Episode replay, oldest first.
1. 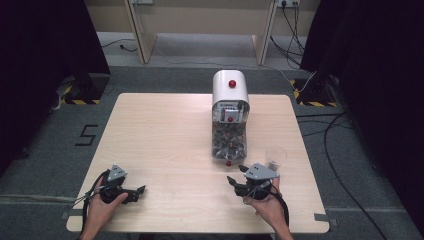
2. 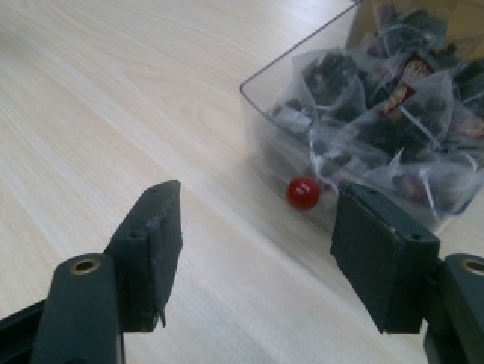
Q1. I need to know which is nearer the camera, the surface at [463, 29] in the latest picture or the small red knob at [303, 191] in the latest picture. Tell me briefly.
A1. the small red knob at [303, 191] in the latest picture

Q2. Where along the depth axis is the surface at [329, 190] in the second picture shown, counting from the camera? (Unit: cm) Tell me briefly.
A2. Roughly 16.8cm from the viewpoint.

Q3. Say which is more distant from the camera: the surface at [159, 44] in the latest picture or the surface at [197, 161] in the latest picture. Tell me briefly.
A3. The surface at [159, 44] in the latest picture sits farther back.

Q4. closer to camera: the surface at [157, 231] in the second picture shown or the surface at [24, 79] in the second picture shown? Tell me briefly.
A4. the surface at [157, 231] in the second picture shown

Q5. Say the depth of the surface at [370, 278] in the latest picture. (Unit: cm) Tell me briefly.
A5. 8.1cm from the camera.

